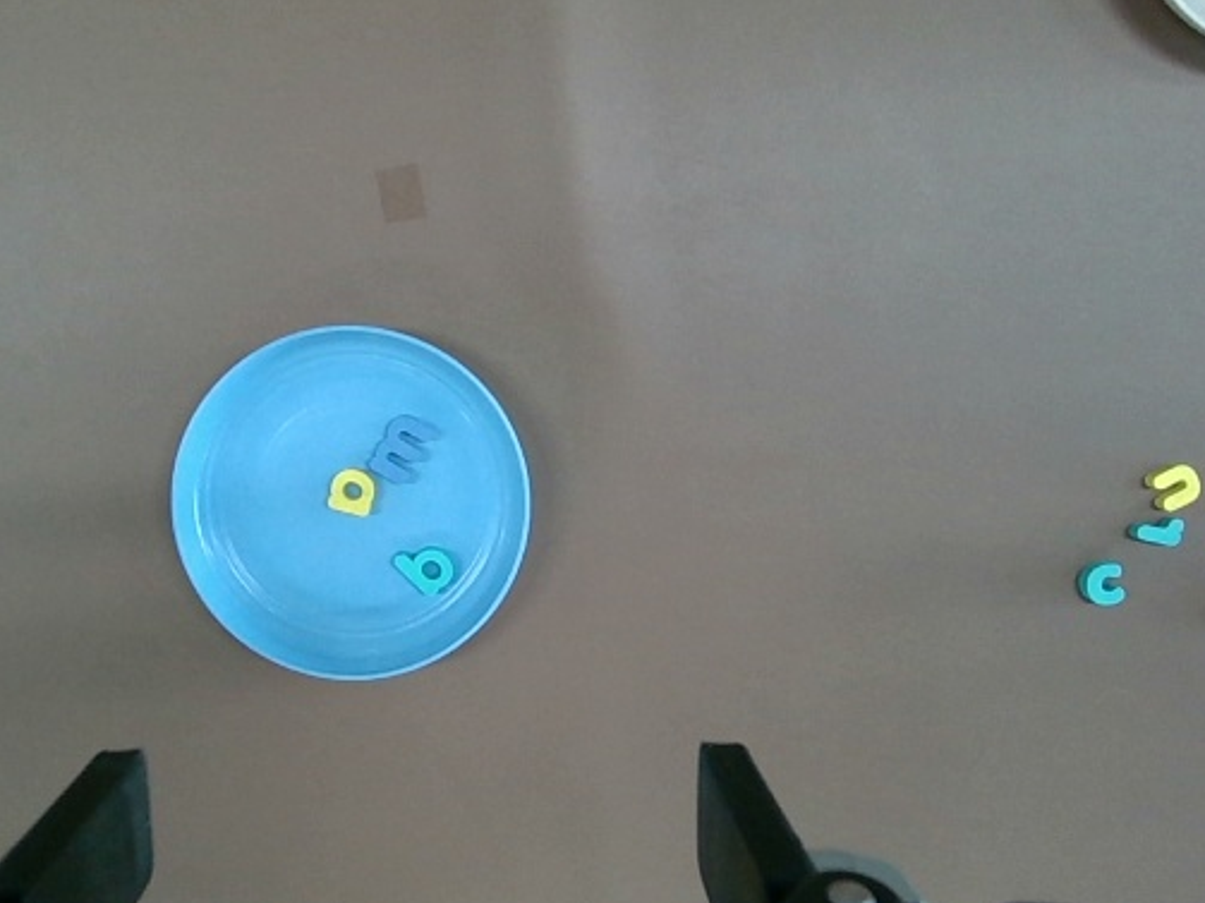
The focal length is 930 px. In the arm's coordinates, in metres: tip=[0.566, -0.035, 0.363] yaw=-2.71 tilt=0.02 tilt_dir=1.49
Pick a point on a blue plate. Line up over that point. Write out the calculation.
Blue plate: pixel (370, 583)
Spot straight below the gripper: (475, 455)
Offset right in the image ≈ -0.063 m
Offset up in the image ≈ -0.074 m
Image right, in the arm's axes = (cos(yaw), sin(yaw)) = (cos(-2.71), sin(-2.71)) = (-0.908, -0.418)
Image up, in the arm's axes = (-sin(yaw), cos(yaw)) = (0.418, -0.908)
Move = offset right × image right + offset up × image up = -0.063 × (-0.908, -0.418) + (-0.074) × (0.418, -0.908) = (0.026, 0.094) m
New position = tip + move = (0.566, -0.035) + (0.026, 0.094) = (0.592, 0.059) m
Distance to move = √(0.026² + 0.094²) = 0.098 m
Lined up before moving (within 0.02 m)? 0.098 ≥ 0.02, so no
